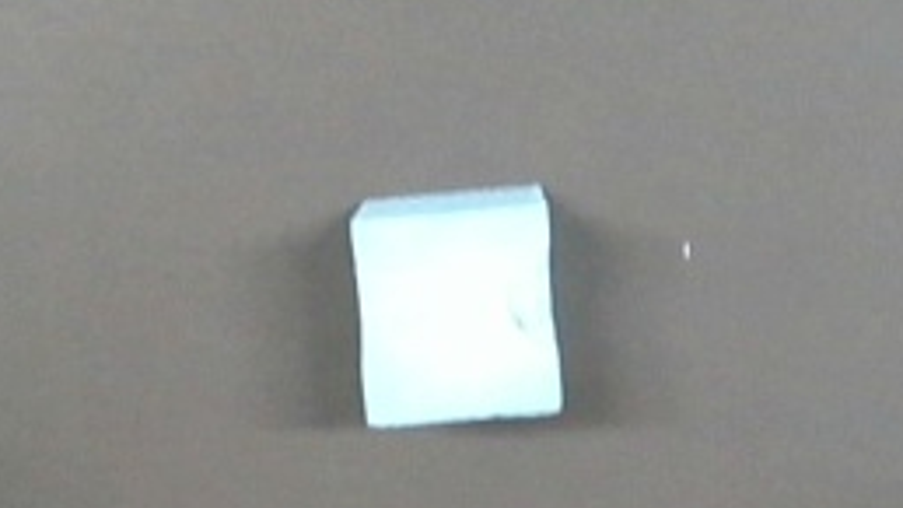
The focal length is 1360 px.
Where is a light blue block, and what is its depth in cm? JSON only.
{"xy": [456, 289], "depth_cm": 39.1}
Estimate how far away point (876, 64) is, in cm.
42.8
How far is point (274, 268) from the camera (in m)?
0.453
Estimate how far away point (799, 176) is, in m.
0.438
